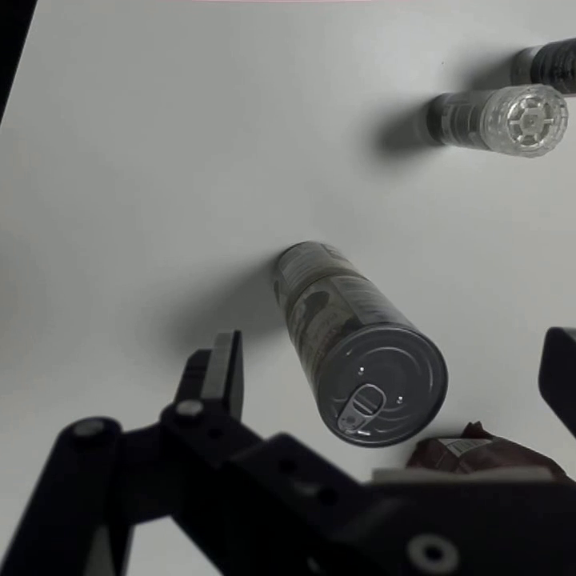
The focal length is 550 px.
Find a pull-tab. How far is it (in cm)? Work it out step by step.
Pixel: (363, 406)
Edge pixels: (346, 432), (377, 386)
Span in the image = sqrt((377 - 346)^2 + (432 - 386)^2) = 55 px
True span ≈ 3.1 cm
Depth = focal length * true span / span in the image = 550 * 3.1 / 55 = 31.0 cm
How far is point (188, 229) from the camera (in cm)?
46.6
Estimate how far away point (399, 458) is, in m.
0.570
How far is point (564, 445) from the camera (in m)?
0.595
